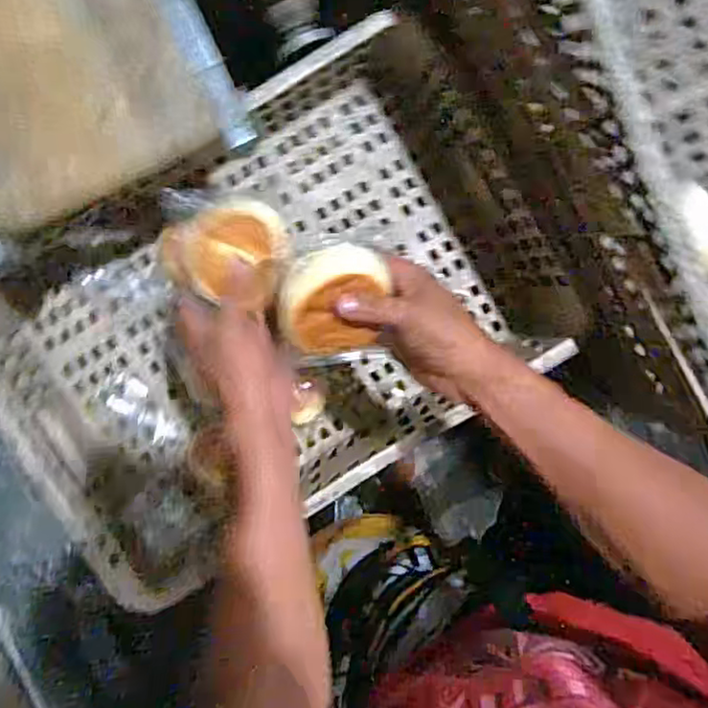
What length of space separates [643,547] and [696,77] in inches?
16.57

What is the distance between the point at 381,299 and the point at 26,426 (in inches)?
18.92

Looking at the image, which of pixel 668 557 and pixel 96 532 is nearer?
pixel 668 557

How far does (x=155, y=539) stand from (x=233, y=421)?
416 millimetres

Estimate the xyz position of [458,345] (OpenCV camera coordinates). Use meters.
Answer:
(0.075, -0.007, 0.475)

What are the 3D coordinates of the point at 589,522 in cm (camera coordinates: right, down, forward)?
(15.4, 10.9, 44.0)

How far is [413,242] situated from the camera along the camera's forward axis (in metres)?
0.833

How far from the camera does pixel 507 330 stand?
2.747 feet

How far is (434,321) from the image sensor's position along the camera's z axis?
475 mm

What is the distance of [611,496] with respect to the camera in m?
0.435

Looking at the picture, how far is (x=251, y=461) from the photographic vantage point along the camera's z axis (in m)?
0.480

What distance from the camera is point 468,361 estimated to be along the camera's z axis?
47.4 centimetres

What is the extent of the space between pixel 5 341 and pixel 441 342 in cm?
55.5

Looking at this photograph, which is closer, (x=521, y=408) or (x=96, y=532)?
(x=521, y=408)

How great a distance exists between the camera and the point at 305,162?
800 mm

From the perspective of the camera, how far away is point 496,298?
2.712 feet

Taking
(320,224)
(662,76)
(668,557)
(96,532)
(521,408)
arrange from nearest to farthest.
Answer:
1. (668,557)
2. (521,408)
3. (662,76)
4. (96,532)
5. (320,224)

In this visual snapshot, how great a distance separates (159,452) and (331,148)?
17.34 inches

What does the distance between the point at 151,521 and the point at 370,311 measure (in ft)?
1.628

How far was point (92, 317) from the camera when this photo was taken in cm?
81.9

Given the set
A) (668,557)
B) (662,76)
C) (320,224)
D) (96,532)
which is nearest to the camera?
(668,557)

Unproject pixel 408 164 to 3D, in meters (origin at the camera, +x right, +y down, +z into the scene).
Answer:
(0.068, -0.241, 0.813)

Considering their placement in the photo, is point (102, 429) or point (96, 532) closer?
point (96, 532)
